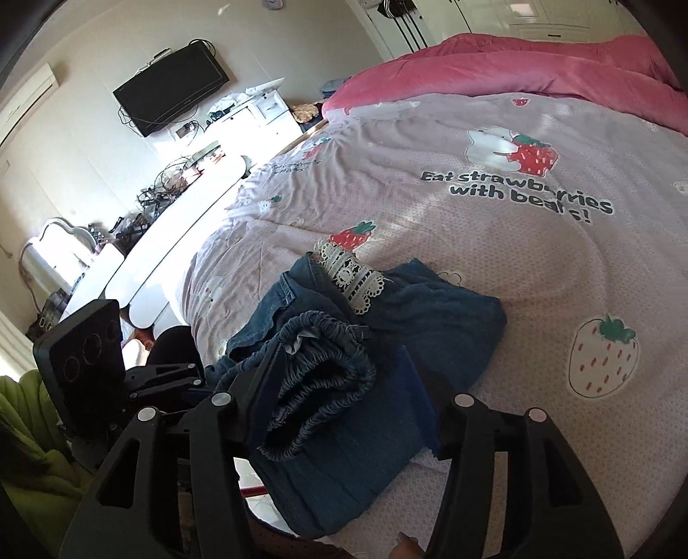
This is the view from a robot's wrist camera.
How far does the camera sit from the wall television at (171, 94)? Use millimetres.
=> 1186 millimetres.
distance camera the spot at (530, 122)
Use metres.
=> 0.291 metres.
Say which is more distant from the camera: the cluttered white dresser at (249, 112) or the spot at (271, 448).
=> The cluttered white dresser at (249, 112).
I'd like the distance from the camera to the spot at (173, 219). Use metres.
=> 1.280 metres.
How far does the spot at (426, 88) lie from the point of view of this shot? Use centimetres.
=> 55.3 centimetres.
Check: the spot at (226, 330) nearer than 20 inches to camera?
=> Yes.
